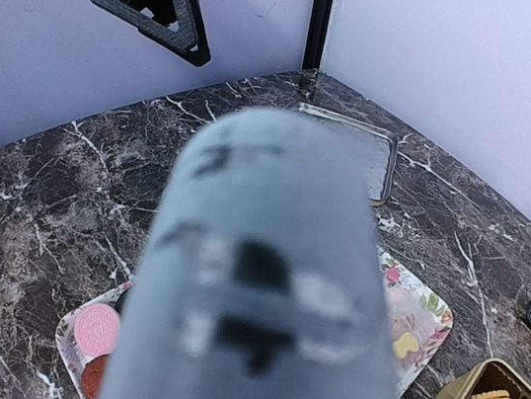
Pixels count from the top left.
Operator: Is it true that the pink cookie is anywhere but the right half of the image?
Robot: yes
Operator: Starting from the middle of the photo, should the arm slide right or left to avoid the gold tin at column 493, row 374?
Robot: left
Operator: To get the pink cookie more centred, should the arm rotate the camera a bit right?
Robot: no
